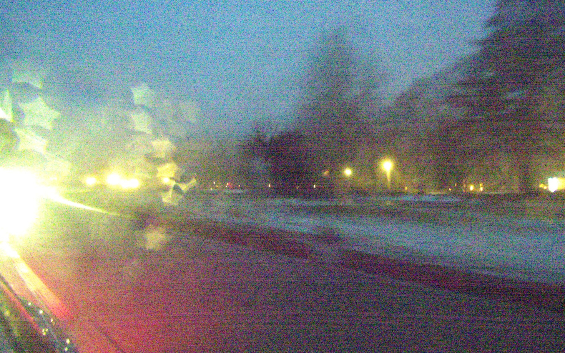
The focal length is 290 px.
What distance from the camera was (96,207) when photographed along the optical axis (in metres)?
15.5

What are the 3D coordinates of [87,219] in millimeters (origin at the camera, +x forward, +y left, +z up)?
(11951, 7745, -1740)

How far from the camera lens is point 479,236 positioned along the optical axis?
7.80 m

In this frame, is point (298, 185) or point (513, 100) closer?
point (513, 100)

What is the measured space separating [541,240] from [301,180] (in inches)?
1395

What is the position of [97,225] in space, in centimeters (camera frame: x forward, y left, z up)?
(1026, 630, -169)

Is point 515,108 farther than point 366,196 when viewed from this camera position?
No

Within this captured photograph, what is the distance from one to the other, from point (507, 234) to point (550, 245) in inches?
56.7

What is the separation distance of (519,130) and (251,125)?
35.0 meters

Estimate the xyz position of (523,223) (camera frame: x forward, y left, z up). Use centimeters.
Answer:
(1000, -834, -159)

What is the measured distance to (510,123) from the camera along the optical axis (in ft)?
76.1

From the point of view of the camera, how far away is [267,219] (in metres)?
10.5

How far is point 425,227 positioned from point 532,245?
307cm

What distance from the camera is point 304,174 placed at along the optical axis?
36609mm

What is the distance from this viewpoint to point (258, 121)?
1945 inches

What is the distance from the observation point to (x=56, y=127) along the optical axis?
3048mm

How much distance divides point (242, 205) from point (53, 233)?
982 centimetres

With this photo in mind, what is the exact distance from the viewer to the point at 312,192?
36.2m

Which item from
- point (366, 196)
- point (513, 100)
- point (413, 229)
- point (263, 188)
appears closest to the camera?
point (413, 229)

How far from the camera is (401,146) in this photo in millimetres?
14859

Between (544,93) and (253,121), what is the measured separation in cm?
3550

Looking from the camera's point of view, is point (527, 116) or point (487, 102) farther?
point (527, 116)

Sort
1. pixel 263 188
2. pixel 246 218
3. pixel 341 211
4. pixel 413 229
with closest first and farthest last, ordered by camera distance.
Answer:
pixel 413 229 → pixel 246 218 → pixel 341 211 → pixel 263 188
